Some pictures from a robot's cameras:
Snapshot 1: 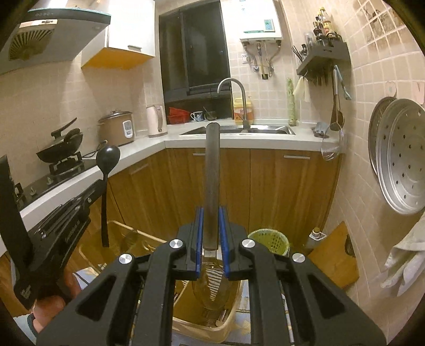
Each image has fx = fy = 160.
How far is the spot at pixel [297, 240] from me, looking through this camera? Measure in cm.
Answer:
93.3
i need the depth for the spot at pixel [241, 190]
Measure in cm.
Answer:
93.5
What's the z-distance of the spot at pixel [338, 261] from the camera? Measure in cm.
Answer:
46.3
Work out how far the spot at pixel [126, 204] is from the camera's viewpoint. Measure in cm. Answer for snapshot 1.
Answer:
72.5
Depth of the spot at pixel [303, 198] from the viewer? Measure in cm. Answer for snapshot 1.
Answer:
82.1
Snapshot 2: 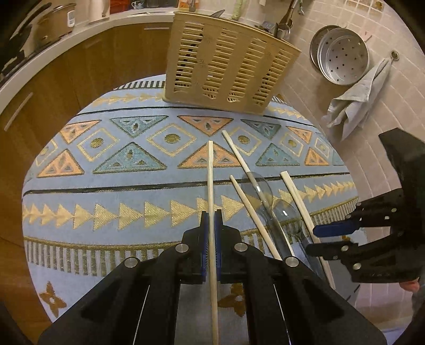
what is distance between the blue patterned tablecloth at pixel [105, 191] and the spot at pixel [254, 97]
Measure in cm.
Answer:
25.5
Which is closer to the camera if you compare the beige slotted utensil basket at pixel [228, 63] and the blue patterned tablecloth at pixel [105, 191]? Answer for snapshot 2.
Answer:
blue patterned tablecloth
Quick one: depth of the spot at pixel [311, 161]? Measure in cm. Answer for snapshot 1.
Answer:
72.3
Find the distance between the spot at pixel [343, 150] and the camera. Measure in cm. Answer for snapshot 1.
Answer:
61.1
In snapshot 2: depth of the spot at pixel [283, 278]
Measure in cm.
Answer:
6.1
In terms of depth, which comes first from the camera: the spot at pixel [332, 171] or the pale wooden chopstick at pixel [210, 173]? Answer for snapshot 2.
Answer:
pale wooden chopstick at pixel [210, 173]
